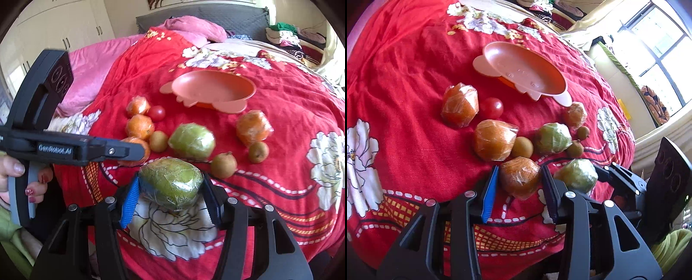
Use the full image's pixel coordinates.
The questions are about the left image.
Which is the more faraway one, the point at (x=71, y=128) or the green fruit at (x=170, y=182)?

The point at (x=71, y=128)

For this image, determine the depth of the point at (x=275, y=78).

22.3 cm

When you look at this picture and think about how far things are from the camera, which would you say is nearer, the point at (x=190, y=143) or the point at (x=178, y=86)?

The point at (x=190, y=143)

Which of the point at (x=218, y=49) or the point at (x=101, y=59) is the shorter distance from the camera?

The point at (x=101, y=59)

Guess how far the point at (x=82, y=144) is from the lens.

7.5 cm

